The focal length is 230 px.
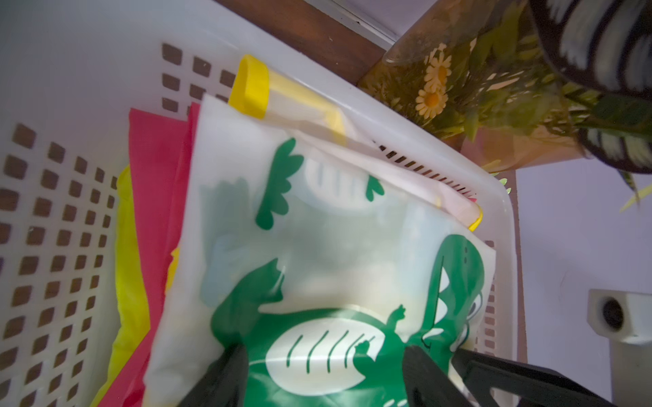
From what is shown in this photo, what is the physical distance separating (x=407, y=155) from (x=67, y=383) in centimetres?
20.9

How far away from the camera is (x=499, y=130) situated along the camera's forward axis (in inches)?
6.95

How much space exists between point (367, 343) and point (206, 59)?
0.148 m

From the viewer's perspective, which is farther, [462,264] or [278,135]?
[462,264]

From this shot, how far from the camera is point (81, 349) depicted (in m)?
0.109

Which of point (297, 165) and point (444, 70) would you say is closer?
point (297, 165)

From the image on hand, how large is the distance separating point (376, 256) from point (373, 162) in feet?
0.160

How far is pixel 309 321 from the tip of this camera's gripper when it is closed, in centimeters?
1.7

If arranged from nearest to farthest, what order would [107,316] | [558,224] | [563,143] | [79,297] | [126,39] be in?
[126,39], [79,297], [107,316], [563,143], [558,224]

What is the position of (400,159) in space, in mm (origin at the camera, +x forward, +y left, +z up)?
(157, -51, 38)

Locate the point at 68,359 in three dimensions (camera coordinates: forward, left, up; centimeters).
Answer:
(10.1, 11.5, -5.8)

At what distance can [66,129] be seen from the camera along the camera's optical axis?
0.279ft

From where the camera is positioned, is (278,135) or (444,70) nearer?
(278,135)

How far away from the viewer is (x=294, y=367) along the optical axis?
10.4cm

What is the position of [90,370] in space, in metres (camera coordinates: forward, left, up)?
(0.115, 0.120, -0.071)

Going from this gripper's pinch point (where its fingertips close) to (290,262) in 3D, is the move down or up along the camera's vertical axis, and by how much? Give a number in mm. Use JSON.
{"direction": "up", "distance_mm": 33}

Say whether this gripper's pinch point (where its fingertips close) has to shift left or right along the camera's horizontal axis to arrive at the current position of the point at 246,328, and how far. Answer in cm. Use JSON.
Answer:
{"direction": "left", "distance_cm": 3.3}

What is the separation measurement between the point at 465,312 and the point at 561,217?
52.8 cm

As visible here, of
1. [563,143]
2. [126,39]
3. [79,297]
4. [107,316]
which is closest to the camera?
[126,39]

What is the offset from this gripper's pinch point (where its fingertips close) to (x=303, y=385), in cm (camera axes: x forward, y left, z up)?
(1.1, 1.1, -2.1)

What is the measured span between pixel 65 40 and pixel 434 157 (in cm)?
18.3

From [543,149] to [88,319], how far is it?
302 mm

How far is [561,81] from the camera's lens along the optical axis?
136mm

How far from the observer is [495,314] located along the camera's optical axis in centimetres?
23.4

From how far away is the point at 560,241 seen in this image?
503mm

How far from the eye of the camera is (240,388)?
8.6 cm

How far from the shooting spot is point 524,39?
0.460 ft
